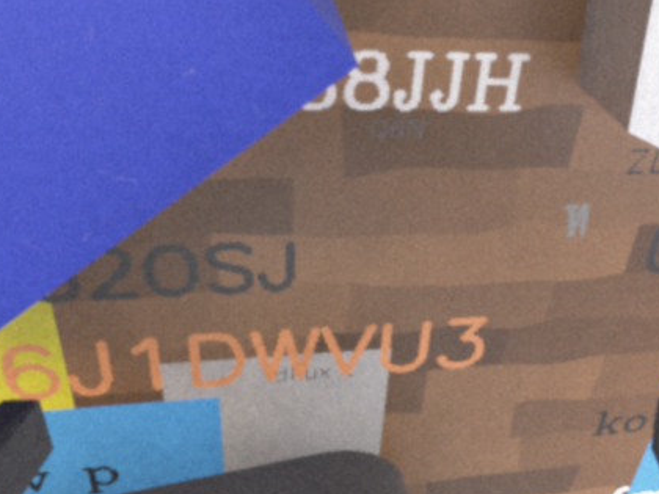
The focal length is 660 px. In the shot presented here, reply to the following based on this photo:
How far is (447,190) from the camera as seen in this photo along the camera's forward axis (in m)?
0.106

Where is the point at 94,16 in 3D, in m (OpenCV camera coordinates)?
(-0.019, -0.019, 0.055)

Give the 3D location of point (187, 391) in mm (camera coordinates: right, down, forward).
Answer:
(-25, 26, 125)

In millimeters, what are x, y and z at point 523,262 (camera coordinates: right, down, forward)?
(35, 3, 116)

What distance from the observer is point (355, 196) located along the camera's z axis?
0.343 feet

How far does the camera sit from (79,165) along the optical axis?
0.205 ft

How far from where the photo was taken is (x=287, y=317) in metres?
0.118

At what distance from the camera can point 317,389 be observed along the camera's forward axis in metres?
0.129

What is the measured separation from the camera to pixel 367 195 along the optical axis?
105 millimetres

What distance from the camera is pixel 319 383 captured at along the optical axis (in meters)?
0.128

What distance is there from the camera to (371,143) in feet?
0.326

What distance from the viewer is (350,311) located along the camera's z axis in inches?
4.66
